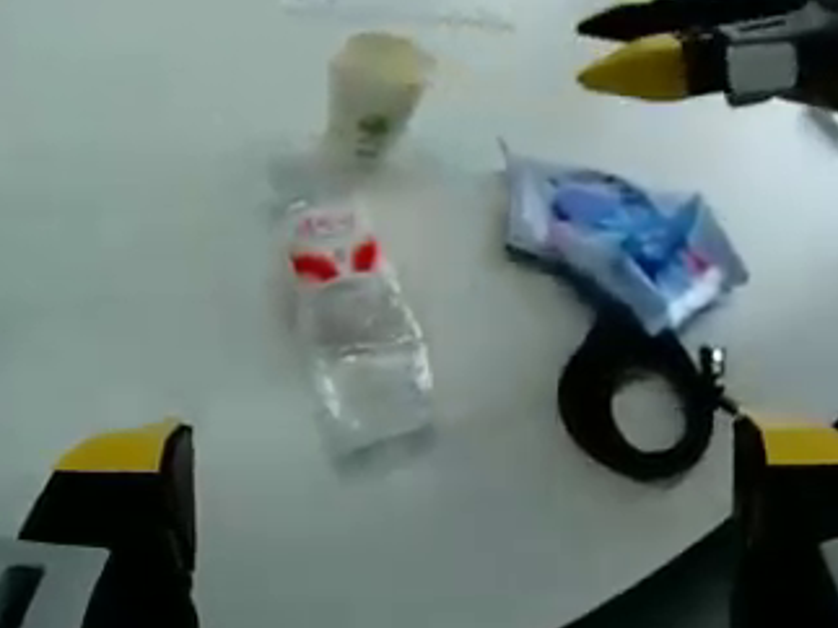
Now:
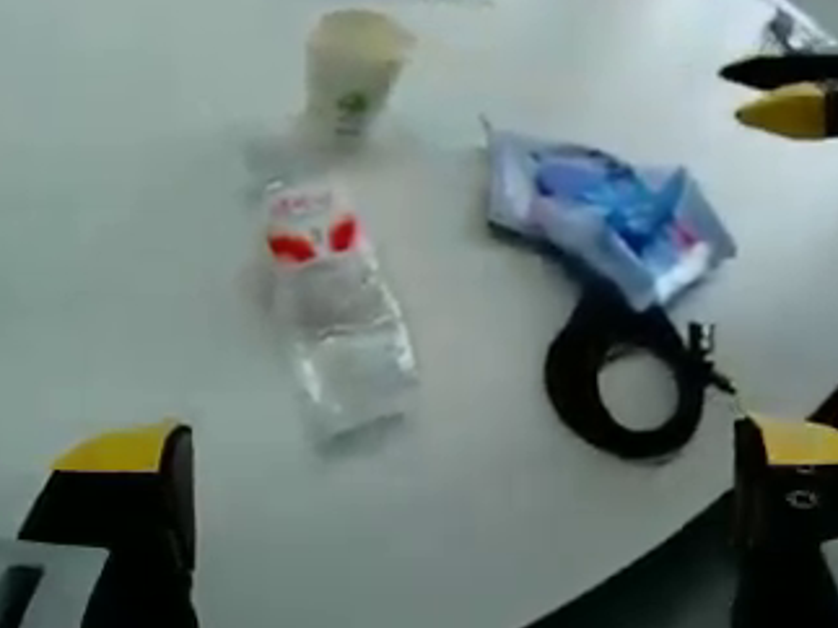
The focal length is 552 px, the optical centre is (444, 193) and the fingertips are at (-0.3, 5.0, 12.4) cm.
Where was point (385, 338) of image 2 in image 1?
[405, 358]
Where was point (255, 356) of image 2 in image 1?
[275, 371]
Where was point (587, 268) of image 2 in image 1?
[600, 292]
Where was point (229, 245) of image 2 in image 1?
[249, 259]
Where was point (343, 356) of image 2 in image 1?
[364, 374]
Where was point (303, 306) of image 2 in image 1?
[325, 324]
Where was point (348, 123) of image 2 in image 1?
[369, 144]
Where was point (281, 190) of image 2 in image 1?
[305, 210]
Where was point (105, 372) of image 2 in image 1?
[122, 379]
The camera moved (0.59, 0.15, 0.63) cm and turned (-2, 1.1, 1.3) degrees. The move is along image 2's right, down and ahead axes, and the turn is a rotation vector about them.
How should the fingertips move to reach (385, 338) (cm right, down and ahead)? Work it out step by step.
In image 1: (405, 358)
Lens distortion: too large to triangulate
Depth by eye ~ 25.2 cm
Right of the camera ~ -2.8 cm
Down from the camera ~ 6.8 cm
From the fingertips = (right, down, depth) - fingertips = (-2.8, 6.8, 25.2) - (-0.3, 5.0, 12.4) = (-2.5, 1.8, 12.8) cm
Between the fingers? no
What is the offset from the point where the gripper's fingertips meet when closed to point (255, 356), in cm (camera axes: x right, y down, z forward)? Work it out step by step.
In image 1: (275, 371)
Lens distortion: too large to triangulate
Depth by eye ~ 25.9 cm
Right of the camera ~ -9.6 cm
Down from the camera ~ 8.3 cm
From the fingertips = (right, down, depth) - fingertips = (-9.6, 8.3, 25.9) - (-0.3, 5.0, 12.4) = (-9.3, 3.3, 13.5) cm
Between the fingers? no
